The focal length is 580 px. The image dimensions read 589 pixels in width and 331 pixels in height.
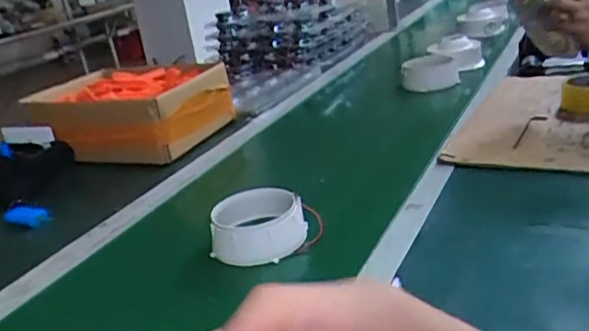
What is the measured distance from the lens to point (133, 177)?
42.45 inches

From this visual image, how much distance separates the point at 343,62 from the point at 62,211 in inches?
35.33

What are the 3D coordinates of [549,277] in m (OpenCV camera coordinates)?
(0.261, 0.114, 0.594)

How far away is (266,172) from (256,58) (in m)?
0.364

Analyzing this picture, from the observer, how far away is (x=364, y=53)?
1732mm

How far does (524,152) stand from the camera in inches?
33.74

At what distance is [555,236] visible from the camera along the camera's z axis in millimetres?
656

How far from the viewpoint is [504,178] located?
0.776 m

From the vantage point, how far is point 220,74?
119.6cm

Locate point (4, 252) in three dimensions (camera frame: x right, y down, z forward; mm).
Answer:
(-518, 155, 1033)

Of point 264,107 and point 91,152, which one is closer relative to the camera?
point 91,152

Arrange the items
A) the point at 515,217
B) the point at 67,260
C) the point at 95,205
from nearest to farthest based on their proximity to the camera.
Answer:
the point at 515,217
the point at 67,260
the point at 95,205

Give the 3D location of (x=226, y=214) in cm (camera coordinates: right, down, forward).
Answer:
(-9.5, 6.9, 81.5)

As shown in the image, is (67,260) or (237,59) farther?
(237,59)

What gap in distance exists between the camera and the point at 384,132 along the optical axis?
1289 mm

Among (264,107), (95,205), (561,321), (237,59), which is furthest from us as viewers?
(237,59)

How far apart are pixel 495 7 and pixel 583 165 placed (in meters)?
1.038

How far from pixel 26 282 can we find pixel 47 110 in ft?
1.454

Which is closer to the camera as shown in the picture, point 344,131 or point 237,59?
point 344,131

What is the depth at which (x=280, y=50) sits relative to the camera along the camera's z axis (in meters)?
1.586

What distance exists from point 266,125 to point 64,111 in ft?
1.389

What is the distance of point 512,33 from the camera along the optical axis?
61.41 inches

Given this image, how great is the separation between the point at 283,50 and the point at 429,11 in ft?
2.910
